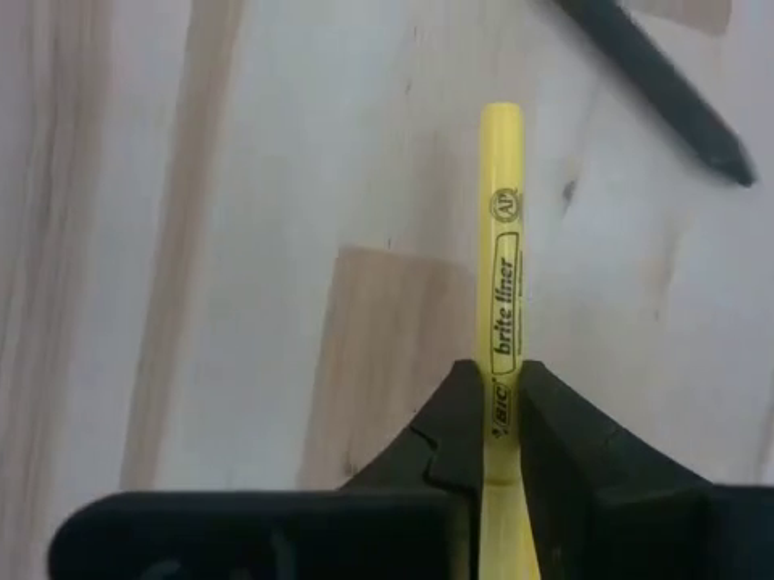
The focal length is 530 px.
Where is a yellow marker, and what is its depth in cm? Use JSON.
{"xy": [508, 548], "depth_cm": 10.0}
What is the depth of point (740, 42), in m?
0.139
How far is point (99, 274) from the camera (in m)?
0.128
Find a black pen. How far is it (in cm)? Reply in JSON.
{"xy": [716, 145], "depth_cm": 13.5}
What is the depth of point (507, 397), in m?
0.098
